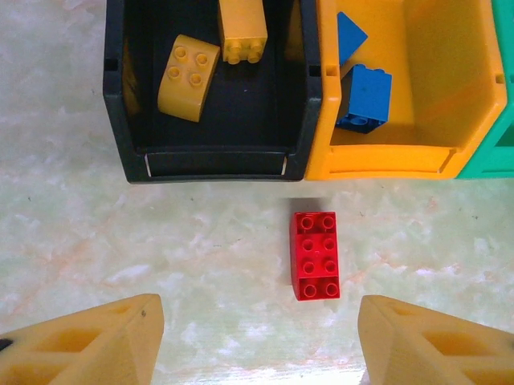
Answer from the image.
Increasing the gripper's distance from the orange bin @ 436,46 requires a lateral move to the left.
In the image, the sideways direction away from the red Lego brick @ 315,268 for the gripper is left.
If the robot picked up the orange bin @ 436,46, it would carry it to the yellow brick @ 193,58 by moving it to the left in the frame.
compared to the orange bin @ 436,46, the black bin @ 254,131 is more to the left in this shot.
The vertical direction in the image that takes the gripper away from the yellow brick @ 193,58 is down.
